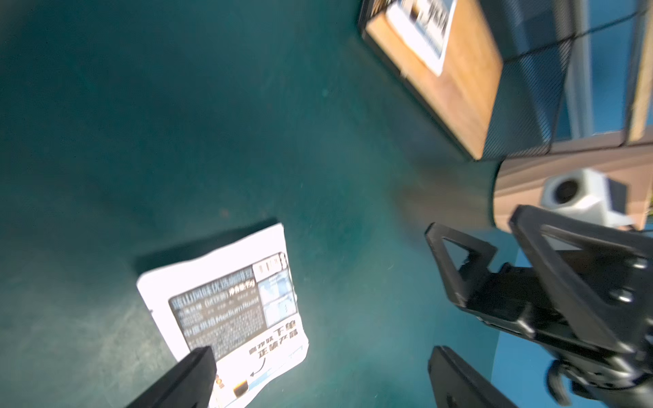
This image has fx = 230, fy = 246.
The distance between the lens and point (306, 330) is 21 cm.
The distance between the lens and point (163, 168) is 13 cm.
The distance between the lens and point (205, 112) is 14 cm.
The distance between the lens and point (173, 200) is 14 cm.
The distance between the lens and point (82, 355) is 12 cm.
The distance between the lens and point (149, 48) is 12 cm.
